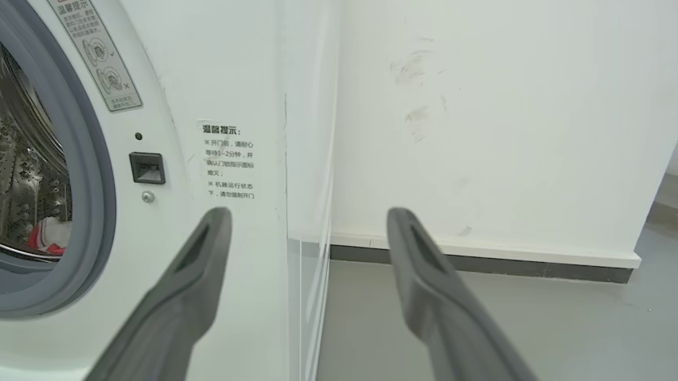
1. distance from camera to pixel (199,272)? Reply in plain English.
The distance from the camera to pixel (199,272) is 0.083 meters.
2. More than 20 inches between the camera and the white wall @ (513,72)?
yes
